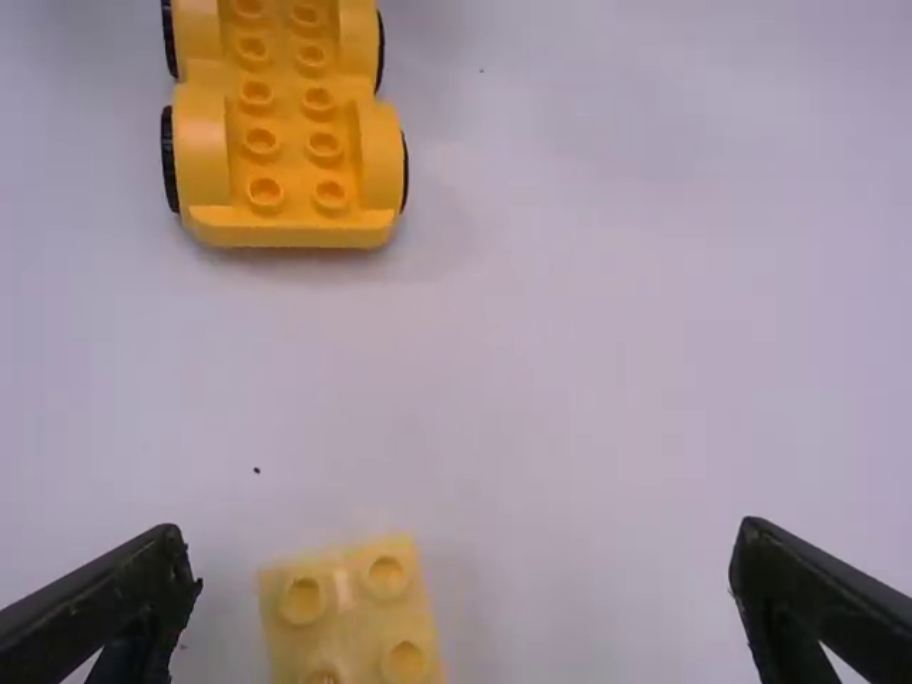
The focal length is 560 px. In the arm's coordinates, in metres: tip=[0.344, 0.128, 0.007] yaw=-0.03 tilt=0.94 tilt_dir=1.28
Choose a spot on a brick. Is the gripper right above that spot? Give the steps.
Brick: at (354, 614)
Where the gripper would land: (421, 565)
Gap right in the picture ≈ -0.013 m
Gap up in the picture ≈ -0.009 m
Picture right, in the arm's axes = (cos(yaw), sin(yaw)) = (cos(-0.03), sin(-0.03)) = (1.000, -0.030)
Picture up, in the arm's axes = (-sin(yaw), cos(yaw)) = (0.030, 1.000)
Move = gap right × picture right + gap up × picture up = -0.013 × (1.000, -0.030) + (-0.009) × (0.030, 1.000) = (-0.013, -0.009) m
Target = tip + move = (0.344, 0.128) + (-0.013, -0.009) = (0.331, 0.119) m
Length of the move = √((-0.013)² + (-0.009)²) = 0.016 m
Lined up (within 0.02 m)? 0.016 < 0.02, so yes
